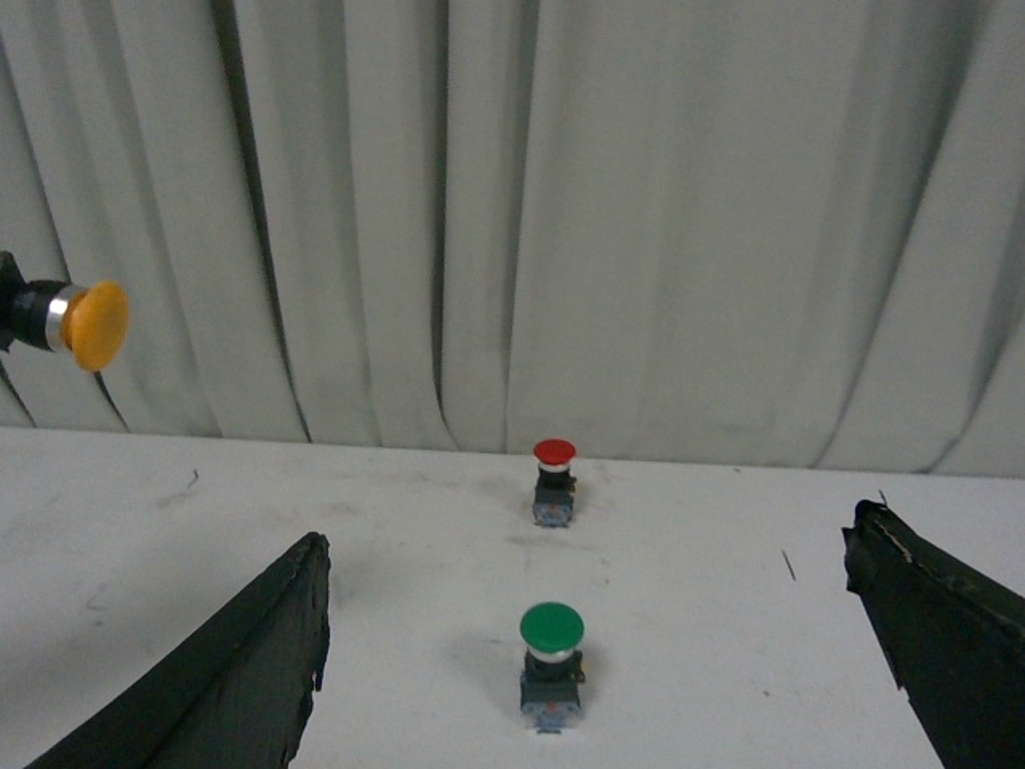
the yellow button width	1 inch
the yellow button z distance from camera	10 inches
